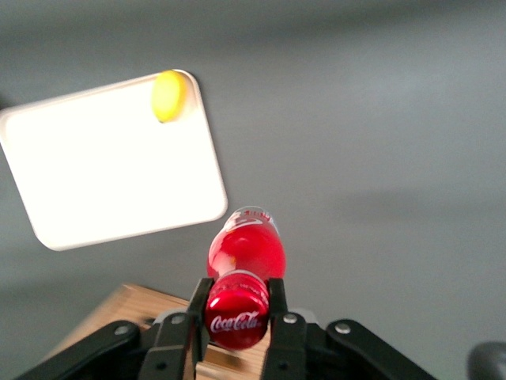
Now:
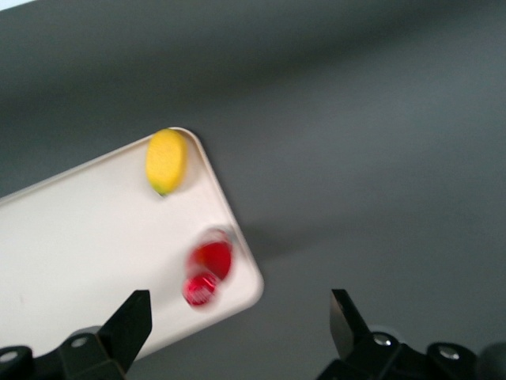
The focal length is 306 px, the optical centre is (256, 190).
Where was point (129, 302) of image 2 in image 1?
on the gripper
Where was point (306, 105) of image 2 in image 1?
[295, 71]
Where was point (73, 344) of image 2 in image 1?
on the gripper
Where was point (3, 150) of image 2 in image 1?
[49, 70]
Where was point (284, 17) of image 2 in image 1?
out of view
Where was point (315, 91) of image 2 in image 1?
[307, 59]
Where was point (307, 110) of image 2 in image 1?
[295, 76]
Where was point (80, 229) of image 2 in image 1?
[99, 143]
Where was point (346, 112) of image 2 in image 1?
[331, 84]
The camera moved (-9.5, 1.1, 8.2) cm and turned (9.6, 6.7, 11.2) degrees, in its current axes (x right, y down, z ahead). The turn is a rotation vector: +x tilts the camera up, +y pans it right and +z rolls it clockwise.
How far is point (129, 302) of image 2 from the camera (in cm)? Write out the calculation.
Match in image 1: it moves with the camera, so can't triangulate
Depth ≈ 12.4 cm
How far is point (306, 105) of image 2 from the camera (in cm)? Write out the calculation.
Match in image 1: (295, 71)
Lens distortion: small
Corrected for the turn = (295, 71) rotated by (-9.6, -6.7, -11.2) degrees = (240, 125)
Parallax in x = 240 - 306 = -66 px
Pixels from centre = 240 - 256 = -16 px
Depth = (focal length × move right - pixels from centre × move ahead) / parallax = (306 × (-9.5) - (-16) × 8.2) / (-66) = (-2907 - (-131.2)) / (-66) = -2775.8 / (-66) = 42.1 cm
